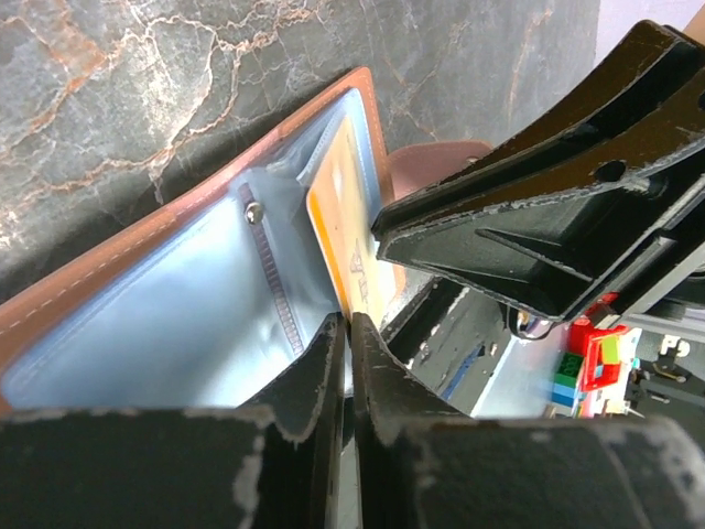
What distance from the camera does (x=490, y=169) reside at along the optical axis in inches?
6.78

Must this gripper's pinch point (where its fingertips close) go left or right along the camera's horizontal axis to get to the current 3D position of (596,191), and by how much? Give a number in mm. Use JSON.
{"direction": "right", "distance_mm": 81}

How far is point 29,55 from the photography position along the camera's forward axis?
0.289 feet

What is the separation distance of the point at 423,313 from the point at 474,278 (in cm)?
10.3

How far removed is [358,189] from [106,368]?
9.9 centimetres

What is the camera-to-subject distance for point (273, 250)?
0.14m

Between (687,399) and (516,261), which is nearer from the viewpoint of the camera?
(516,261)

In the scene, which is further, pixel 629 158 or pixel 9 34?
pixel 629 158

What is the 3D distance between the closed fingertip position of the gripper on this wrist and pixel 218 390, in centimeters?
4.3

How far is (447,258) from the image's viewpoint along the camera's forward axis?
0.18m

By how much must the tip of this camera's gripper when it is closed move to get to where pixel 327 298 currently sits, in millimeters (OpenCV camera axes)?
(-7, -8, 6)

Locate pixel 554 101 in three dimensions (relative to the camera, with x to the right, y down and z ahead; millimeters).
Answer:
(187, -151, 439)

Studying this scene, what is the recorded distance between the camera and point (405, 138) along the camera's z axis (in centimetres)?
21.3

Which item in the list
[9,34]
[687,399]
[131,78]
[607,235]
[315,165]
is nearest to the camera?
[9,34]

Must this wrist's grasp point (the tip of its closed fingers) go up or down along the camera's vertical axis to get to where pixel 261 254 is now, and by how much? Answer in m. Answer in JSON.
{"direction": "up", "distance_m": 0.022}

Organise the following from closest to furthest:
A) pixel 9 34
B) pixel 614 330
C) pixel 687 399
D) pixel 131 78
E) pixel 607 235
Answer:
pixel 9 34 < pixel 131 78 < pixel 607 235 < pixel 614 330 < pixel 687 399

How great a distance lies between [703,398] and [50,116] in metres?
1.54

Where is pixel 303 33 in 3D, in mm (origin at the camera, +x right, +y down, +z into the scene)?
(-15, -71, 147)

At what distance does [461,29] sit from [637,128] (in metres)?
0.12

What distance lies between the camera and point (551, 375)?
70.5 centimetres

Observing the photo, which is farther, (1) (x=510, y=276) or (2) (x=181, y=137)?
(1) (x=510, y=276)

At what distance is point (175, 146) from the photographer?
4.61 inches

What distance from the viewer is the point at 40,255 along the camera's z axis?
3.77 inches

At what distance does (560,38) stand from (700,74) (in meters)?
0.31

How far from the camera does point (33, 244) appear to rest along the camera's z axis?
0.309ft

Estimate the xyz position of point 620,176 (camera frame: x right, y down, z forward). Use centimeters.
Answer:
(8.6, -2.8, 15.2)

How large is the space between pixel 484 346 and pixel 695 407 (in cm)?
123.5
